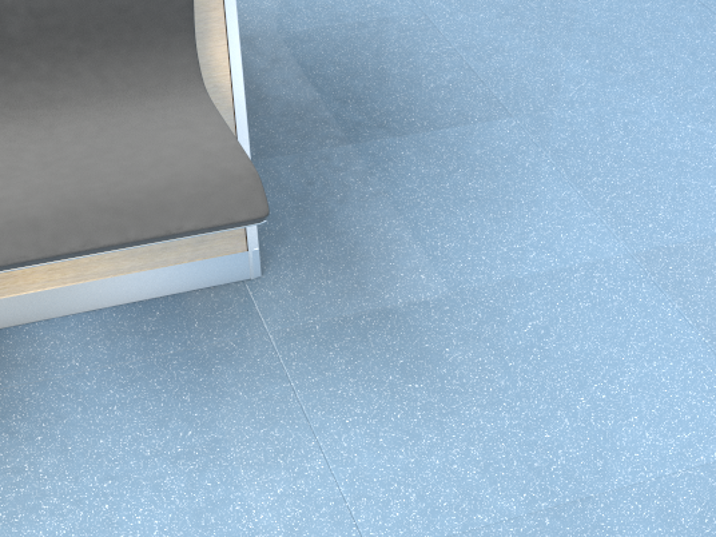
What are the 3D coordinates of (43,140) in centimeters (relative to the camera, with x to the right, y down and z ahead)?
(-48, -20, 179)

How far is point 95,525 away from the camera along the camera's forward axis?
1.74m

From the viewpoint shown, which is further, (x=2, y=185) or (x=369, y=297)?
(x=369, y=297)

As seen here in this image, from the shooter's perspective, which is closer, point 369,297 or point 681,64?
point 369,297

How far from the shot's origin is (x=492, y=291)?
2.19 m

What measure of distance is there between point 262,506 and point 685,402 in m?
0.74

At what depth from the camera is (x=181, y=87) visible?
1.94 metres

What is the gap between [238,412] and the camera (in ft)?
6.32

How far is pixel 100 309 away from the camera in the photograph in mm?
2083

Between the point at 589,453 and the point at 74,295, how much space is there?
2.99 feet

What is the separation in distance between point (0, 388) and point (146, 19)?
0.65 m

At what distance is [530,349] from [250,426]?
1.71 ft

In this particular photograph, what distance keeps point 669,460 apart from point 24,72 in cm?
120

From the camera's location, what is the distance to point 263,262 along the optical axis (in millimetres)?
2210

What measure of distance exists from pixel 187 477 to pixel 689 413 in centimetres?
84

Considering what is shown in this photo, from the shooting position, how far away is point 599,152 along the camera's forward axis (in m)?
2.56

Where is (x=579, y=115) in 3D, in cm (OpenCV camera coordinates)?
(49, -34, 267)

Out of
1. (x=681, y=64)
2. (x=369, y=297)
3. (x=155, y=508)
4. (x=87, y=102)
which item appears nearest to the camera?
(x=155, y=508)

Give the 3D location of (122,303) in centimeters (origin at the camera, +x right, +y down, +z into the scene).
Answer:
(-42, 6, 209)

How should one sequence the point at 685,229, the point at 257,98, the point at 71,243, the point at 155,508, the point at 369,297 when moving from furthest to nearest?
the point at 257,98, the point at 685,229, the point at 369,297, the point at 155,508, the point at 71,243

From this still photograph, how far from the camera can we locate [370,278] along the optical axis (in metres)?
2.20

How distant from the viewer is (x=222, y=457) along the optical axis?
1.85m

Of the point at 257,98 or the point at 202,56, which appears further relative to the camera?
the point at 257,98
